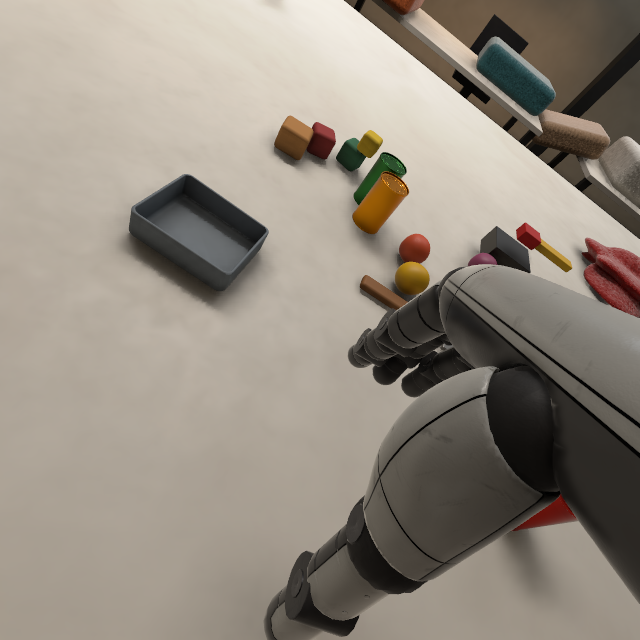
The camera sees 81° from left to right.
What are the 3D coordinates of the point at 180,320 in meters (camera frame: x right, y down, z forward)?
(-0.163, 0.001, 0.433)

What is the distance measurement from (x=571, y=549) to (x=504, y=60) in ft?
11.791

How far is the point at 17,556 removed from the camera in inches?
10.60

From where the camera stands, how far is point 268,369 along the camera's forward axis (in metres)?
0.453

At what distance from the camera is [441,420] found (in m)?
0.100

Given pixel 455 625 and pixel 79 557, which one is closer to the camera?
pixel 79 557

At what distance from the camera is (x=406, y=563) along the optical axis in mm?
111

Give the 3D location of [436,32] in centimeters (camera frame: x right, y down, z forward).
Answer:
(100.1, -247.0, 318.8)

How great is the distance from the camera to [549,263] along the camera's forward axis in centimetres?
110.8

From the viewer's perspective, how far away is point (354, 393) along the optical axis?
1.627 ft

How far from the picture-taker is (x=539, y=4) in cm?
456.3

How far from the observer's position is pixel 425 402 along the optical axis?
10.8 cm

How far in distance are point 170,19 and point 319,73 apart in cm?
41.1

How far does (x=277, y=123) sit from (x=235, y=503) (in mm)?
737

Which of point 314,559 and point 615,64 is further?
point 615,64

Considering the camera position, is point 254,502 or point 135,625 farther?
point 254,502

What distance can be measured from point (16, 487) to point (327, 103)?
101.0 centimetres

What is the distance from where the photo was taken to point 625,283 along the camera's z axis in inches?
45.20

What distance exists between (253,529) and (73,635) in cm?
14.4

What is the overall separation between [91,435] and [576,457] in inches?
14.51

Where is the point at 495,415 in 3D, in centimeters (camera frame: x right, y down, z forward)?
(4.4, 2.4, 9.3)

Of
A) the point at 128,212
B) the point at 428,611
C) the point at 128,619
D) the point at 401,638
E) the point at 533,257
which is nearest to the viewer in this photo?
the point at 128,619

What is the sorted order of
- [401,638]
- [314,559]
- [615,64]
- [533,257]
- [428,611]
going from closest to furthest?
[314,559] < [401,638] < [428,611] < [533,257] < [615,64]
